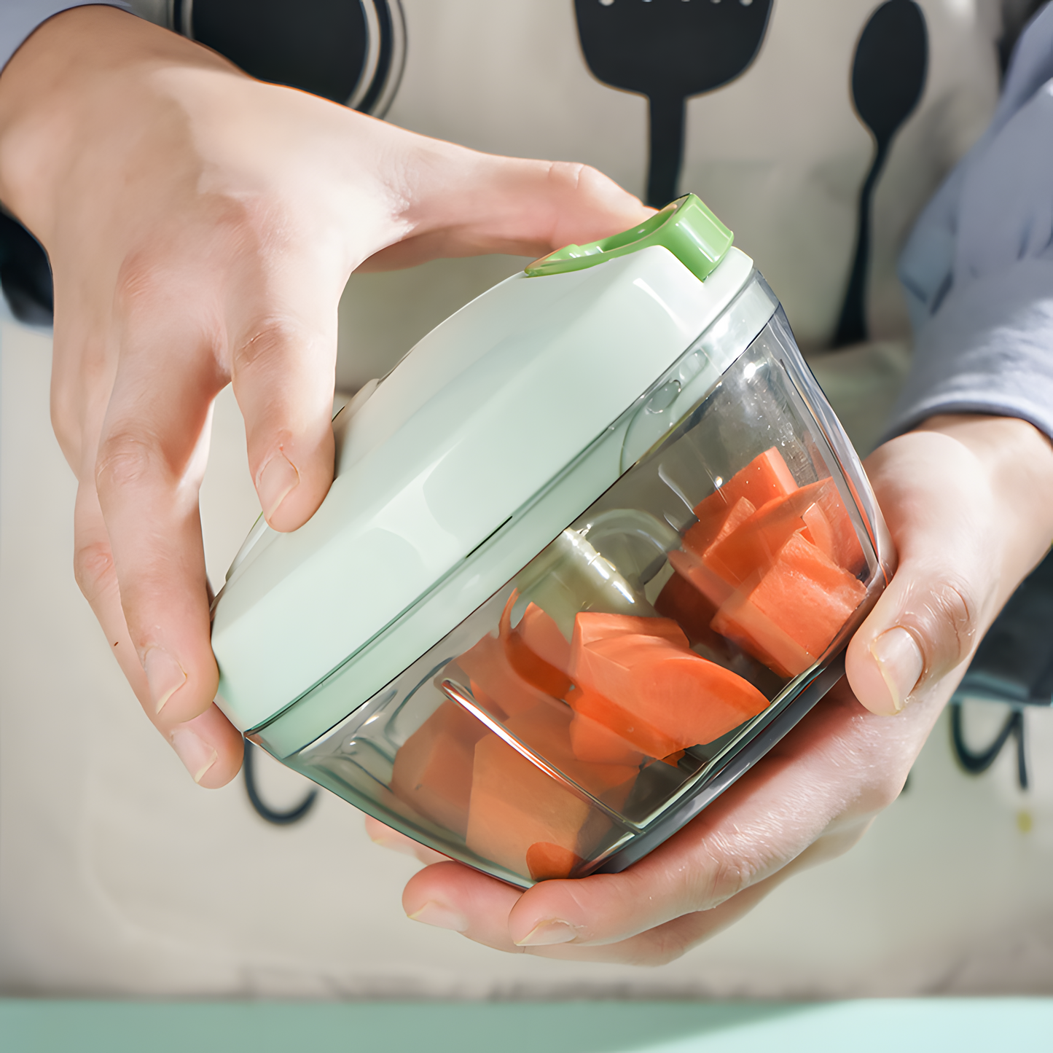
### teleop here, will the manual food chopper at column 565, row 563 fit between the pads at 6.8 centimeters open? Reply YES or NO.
NO

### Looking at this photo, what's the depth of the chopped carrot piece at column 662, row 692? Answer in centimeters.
22.8 centimeters

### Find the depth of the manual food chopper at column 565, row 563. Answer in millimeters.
225 millimeters

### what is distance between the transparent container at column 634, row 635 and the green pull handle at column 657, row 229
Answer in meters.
0.077 meters

